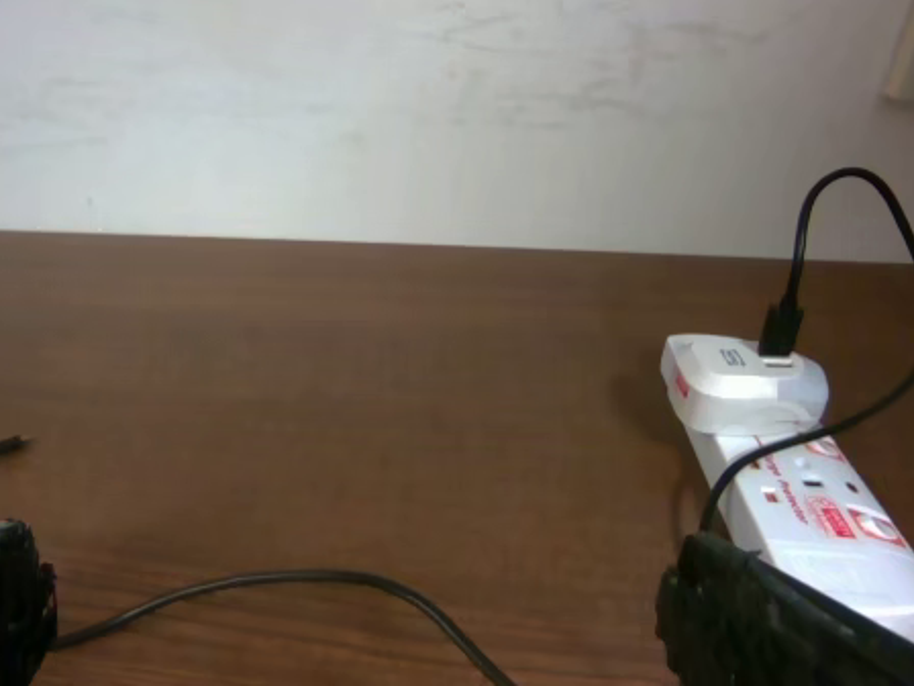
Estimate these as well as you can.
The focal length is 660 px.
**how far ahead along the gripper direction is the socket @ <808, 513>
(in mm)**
~158 mm

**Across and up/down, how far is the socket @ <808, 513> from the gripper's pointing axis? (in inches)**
7.8 in right, 5.1 in down

